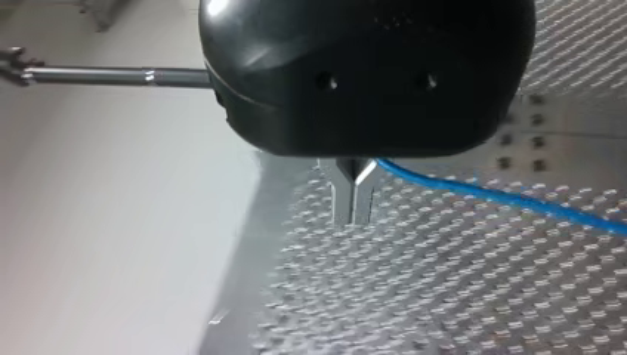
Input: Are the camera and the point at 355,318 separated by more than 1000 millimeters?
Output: nope
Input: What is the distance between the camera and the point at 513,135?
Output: 466 millimeters
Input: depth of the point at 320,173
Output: 491 millimeters
